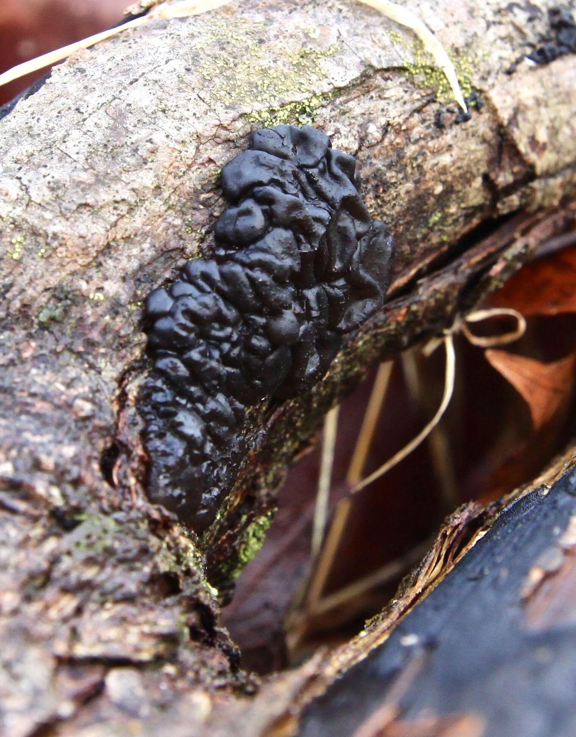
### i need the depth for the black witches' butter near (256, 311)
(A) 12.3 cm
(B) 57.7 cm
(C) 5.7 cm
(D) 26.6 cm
A

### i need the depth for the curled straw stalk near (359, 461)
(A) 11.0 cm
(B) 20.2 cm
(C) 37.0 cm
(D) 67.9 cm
B

